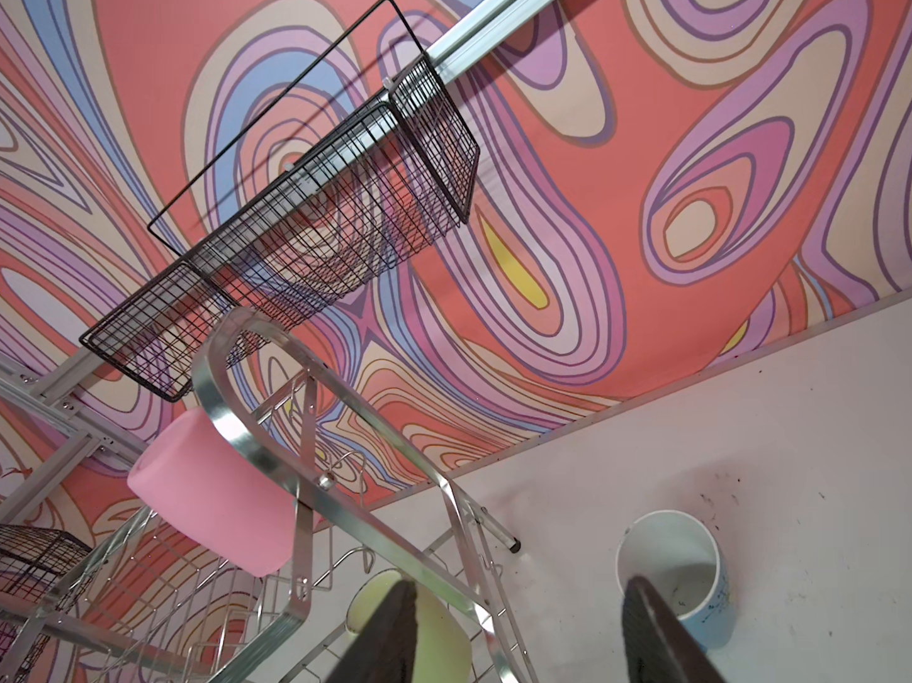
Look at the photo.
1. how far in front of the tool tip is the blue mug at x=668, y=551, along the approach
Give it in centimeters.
20.0 centimeters
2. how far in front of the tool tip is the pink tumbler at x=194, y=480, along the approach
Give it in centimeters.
14.2 centimeters
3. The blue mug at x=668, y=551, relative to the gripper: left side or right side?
right
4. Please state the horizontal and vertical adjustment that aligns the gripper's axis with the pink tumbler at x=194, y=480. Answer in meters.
left 0.193 meters, down 0.092 meters
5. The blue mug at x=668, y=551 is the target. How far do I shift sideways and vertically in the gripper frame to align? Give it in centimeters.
right 14.3 centimeters, down 22.4 centimeters
